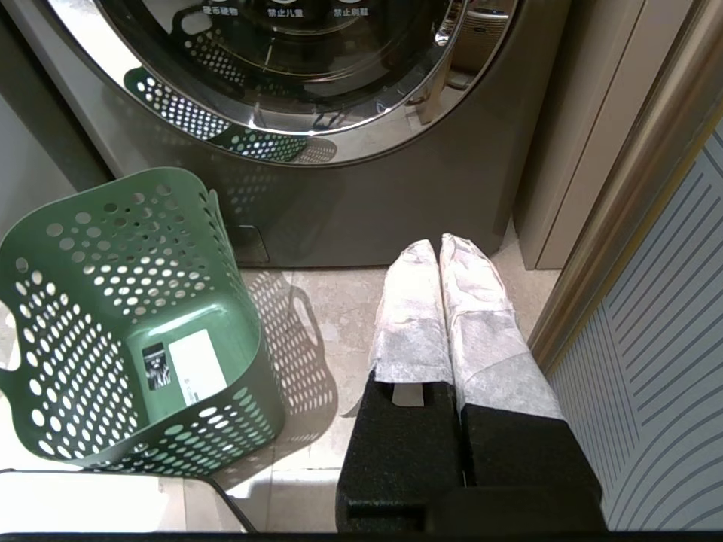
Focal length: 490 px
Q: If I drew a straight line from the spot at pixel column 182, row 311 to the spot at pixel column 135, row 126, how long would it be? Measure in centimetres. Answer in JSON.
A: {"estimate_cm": 35.0}
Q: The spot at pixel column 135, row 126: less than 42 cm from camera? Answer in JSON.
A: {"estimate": false}
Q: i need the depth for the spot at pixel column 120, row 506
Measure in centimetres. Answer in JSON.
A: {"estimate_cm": 51.5}
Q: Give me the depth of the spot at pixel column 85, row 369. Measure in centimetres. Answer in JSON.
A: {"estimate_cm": 71.8}
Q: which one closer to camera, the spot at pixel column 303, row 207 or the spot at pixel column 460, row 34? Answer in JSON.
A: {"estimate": "spot at pixel column 460, row 34"}
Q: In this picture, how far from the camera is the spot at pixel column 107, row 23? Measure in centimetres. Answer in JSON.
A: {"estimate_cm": 56.8}
